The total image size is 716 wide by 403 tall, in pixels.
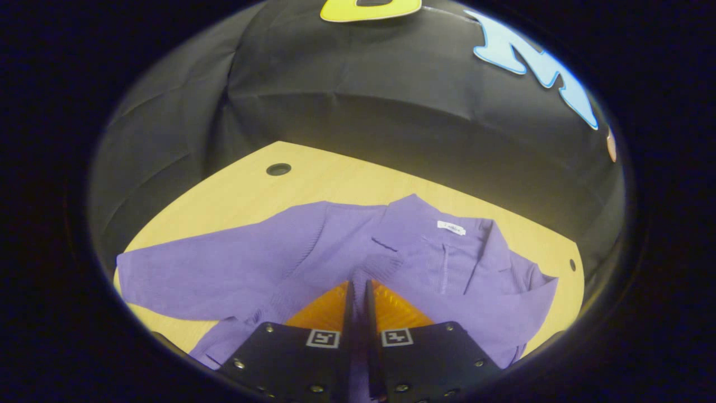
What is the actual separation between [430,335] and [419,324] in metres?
0.018

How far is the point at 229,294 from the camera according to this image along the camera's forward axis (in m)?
0.132

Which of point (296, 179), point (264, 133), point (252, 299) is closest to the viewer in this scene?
point (252, 299)

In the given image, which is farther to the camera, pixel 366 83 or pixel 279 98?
pixel 279 98

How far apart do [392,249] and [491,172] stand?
0.952 feet

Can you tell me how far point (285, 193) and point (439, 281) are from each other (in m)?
0.269

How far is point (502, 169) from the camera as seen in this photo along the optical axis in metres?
0.279

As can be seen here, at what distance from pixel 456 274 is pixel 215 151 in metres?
0.786

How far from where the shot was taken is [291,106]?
0.377m

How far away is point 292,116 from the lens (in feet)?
1.300

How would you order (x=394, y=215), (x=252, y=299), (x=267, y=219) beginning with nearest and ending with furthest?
1. (x=252, y=299)
2. (x=267, y=219)
3. (x=394, y=215)

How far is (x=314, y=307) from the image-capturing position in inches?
4.01

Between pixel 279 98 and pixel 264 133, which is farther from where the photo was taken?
pixel 264 133

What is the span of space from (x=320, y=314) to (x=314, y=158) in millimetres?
366

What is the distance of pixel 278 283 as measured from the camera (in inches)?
6.34

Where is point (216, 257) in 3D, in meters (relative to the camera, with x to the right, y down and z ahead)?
(-0.178, 0.072, 0.164)

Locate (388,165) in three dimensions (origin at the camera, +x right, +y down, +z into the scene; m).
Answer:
(0.067, -0.105, 0.392)

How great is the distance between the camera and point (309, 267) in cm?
18.3

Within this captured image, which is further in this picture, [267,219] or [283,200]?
[283,200]

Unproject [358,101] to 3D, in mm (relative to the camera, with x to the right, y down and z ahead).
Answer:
(-1, -249, 315)

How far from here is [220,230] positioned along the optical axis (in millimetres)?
201

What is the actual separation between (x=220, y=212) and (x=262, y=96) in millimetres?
399

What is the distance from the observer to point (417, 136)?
0.321 meters
